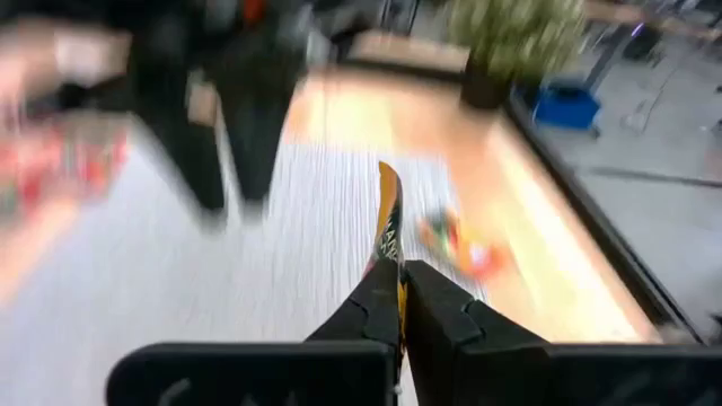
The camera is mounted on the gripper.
Can you estimate how far the sachet near column 389, row 231 is from the point at column 465, row 236?
A: 0.5 feet B: 1.4 feet C: 0.9 feet
C: 0.9 feet
Range to the point at column 633, row 191?
A: 6.8 feet B: 3.1 feet C: 1.4 feet
A: 6.8 feet
In this image, is the sachet near column 389, row 231 over 0.85 feet away from the camera?
A: No B: Yes
A: No
What is the distance between the point at column 633, row 191 and the point at column 588, row 133, measured point to point?
A: 4.3 feet B: 2.0 feet C: 2.9 feet D: 1.3 feet
B: 2.0 feet
Say the depth of the point at column 113, row 315.
A: 0.8 feet B: 0.4 feet
A: 0.8 feet
The point at column 113, row 315 to the point at column 569, row 102, how far?
A: 8.8 feet B: 4.5 feet
A: 8.8 feet
